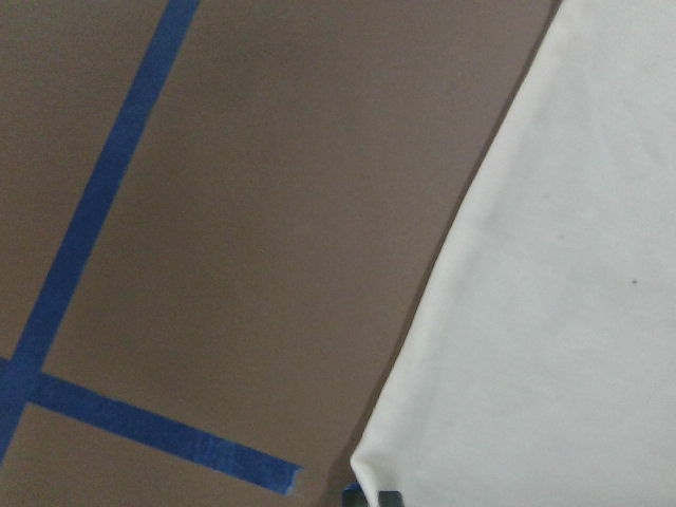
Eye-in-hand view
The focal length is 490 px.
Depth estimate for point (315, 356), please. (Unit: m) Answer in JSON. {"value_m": 0.161}
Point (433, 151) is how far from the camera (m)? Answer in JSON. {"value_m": 0.170}
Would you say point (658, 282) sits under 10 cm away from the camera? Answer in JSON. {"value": false}
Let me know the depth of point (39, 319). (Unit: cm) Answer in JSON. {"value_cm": 15.9}
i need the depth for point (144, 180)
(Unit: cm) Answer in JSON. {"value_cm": 16.5}
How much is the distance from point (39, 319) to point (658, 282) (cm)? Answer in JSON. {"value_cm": 20.8}
